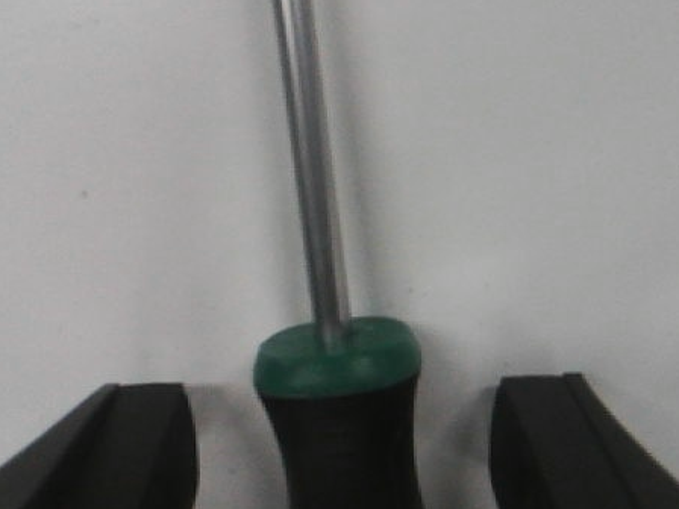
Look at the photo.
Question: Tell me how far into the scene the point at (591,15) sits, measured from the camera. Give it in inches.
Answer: 4.3

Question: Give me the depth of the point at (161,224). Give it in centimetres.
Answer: 12.2

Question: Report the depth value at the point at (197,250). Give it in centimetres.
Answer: 12.2

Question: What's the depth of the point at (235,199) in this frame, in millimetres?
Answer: 120

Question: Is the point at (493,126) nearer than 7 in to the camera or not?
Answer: Yes.

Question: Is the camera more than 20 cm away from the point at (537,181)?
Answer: No.

